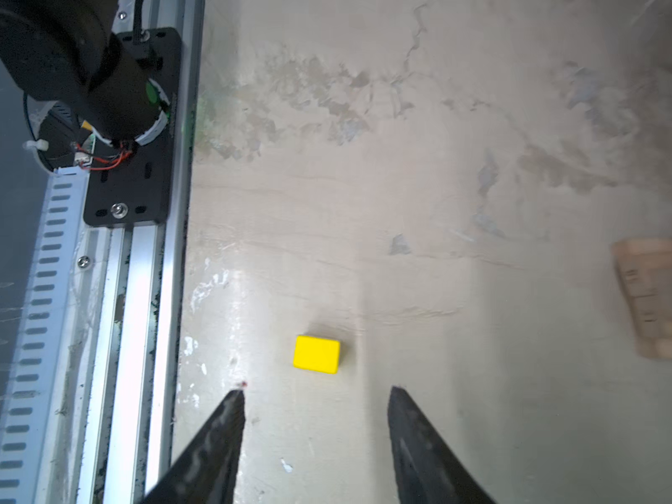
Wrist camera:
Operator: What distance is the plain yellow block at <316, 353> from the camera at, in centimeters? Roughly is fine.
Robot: 18 cm
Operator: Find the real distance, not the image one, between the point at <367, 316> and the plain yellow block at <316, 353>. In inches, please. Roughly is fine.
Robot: 2 in
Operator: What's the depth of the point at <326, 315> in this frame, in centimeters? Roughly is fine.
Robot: 22 cm
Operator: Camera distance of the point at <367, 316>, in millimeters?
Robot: 218 mm
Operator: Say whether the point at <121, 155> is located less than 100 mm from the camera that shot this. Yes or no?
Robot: no
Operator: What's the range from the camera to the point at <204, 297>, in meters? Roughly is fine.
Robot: 0.22 m
